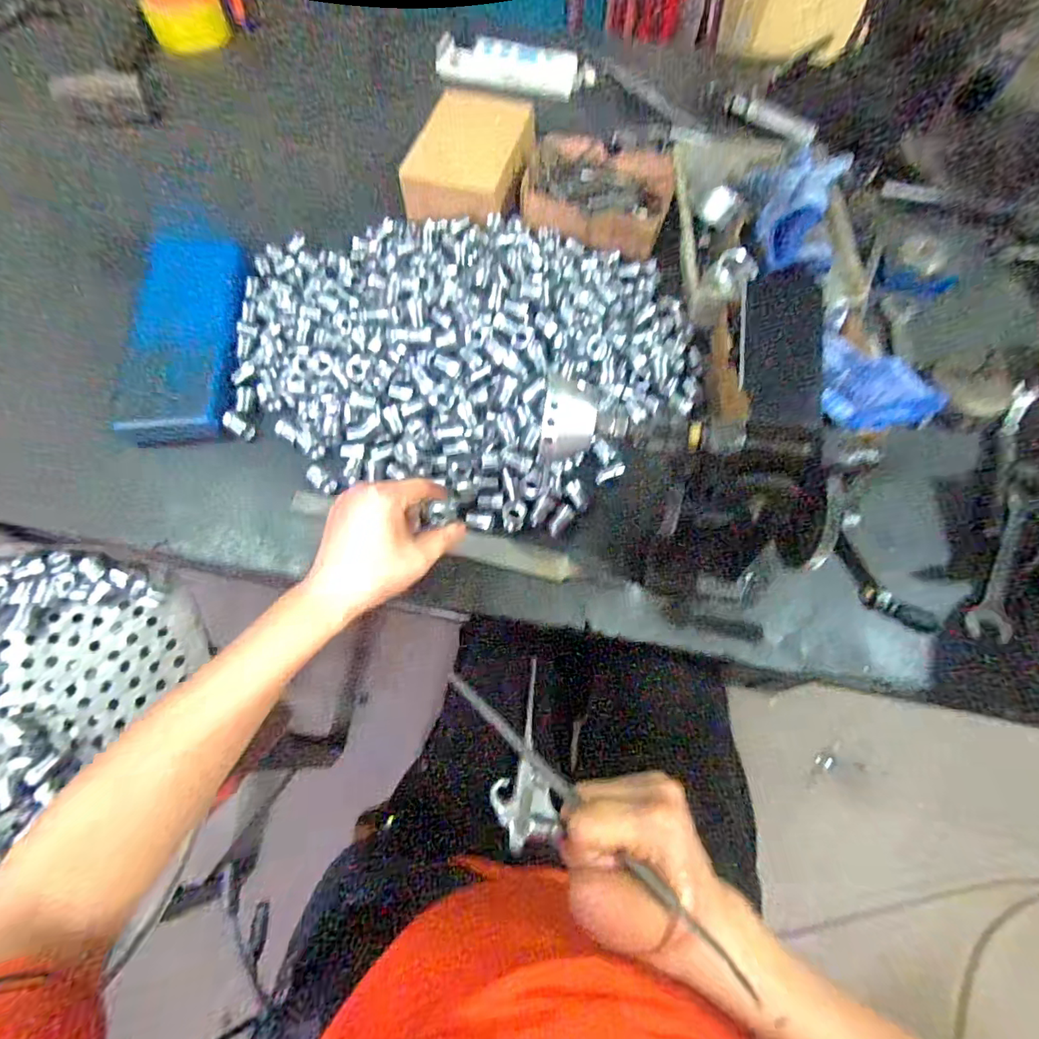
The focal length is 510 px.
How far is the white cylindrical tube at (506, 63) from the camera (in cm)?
76.7
